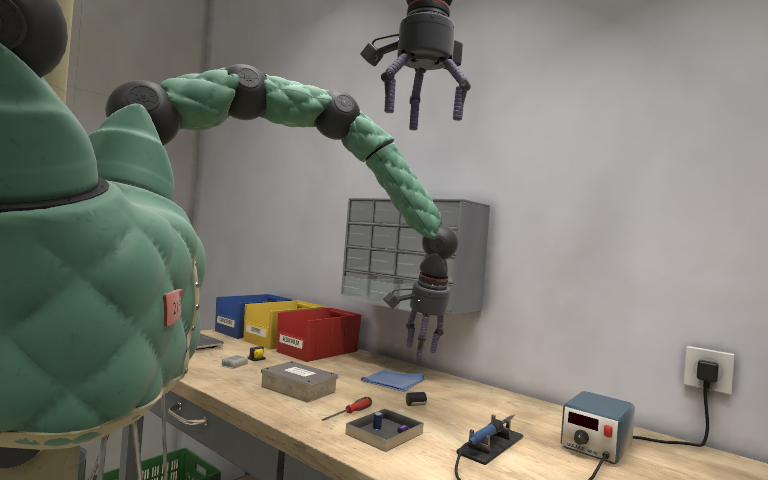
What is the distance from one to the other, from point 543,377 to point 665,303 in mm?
344

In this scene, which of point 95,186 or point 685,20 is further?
point 685,20

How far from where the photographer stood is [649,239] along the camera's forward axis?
3.503 ft

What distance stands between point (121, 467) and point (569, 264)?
4.758 feet

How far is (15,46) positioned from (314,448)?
71.7 cm

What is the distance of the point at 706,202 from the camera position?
100.4 centimetres

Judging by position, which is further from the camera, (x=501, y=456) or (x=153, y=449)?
(x=153, y=449)

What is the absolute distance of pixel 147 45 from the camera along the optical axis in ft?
6.894

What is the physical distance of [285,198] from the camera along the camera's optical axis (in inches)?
74.14

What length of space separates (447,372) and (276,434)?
2.041 feet

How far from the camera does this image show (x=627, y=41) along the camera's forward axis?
3.662 ft

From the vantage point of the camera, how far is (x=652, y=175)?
107.0 centimetres

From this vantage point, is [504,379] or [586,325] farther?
[504,379]

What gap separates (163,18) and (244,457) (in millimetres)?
1993

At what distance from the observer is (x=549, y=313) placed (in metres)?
1.202

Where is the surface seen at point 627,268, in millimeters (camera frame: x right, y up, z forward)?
(570, -67, 1093)

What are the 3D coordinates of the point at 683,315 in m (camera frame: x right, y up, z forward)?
(0.654, -0.165, 1.020)

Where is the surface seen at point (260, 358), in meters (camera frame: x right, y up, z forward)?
(-0.360, -0.345, 1.359)

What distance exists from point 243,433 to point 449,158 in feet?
3.042

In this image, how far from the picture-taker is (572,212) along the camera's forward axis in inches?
46.36

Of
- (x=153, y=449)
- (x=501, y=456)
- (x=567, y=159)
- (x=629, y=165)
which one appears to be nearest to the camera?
(x=501, y=456)

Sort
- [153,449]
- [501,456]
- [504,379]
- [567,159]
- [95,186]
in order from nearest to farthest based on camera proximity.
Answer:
[95,186] < [501,456] < [567,159] < [504,379] < [153,449]

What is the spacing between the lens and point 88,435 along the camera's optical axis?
50.4 centimetres
